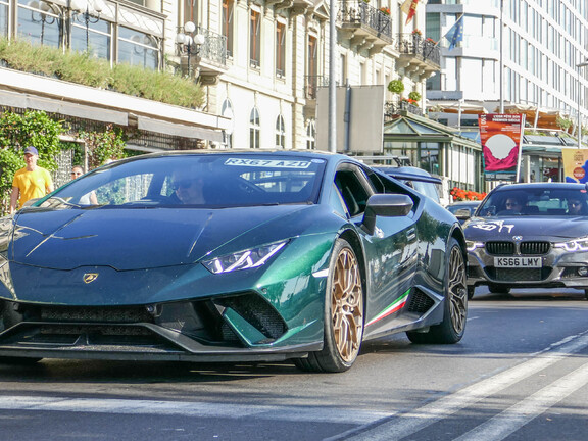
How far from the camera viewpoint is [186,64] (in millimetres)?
33390

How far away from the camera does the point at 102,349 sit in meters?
5.91

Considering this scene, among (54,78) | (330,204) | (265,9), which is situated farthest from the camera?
(265,9)

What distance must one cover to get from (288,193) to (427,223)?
5.64 ft

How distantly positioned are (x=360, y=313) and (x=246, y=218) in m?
1.01

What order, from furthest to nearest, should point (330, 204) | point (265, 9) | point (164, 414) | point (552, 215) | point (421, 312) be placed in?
point (265, 9) > point (552, 215) > point (421, 312) > point (330, 204) > point (164, 414)

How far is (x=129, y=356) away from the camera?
5903 millimetres

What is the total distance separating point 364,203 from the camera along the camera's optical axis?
25.5 feet

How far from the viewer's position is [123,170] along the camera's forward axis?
7.60 metres

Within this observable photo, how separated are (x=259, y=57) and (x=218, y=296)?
34.3 metres

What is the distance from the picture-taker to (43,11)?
26.4m

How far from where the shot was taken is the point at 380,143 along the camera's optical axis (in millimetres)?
24788

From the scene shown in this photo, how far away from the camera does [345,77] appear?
48.6 meters

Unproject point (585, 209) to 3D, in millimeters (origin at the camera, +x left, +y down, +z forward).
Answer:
(-3671, -135, 15232)

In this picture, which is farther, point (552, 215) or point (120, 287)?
point (552, 215)

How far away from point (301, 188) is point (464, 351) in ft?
6.47

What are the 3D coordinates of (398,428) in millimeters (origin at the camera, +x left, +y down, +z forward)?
(-431, 856, 4986)

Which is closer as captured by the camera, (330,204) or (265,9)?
(330,204)

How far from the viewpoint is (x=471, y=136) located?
2512 inches

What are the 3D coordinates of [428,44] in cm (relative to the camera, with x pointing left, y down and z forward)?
(-673, -883, 6065)

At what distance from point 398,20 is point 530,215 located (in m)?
43.7

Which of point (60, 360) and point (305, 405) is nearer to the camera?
point (305, 405)

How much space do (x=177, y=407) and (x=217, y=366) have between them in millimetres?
1603
